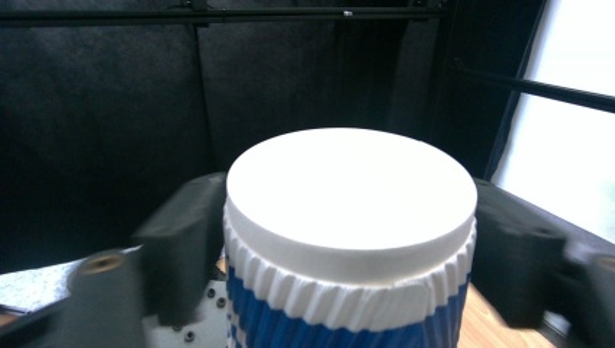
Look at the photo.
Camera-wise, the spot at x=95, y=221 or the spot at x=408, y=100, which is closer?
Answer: spot at x=95, y=221
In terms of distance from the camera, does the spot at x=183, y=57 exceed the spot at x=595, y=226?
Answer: No.
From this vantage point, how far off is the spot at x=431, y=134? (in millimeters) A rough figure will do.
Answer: 1480
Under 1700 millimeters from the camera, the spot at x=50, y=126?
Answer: Yes.
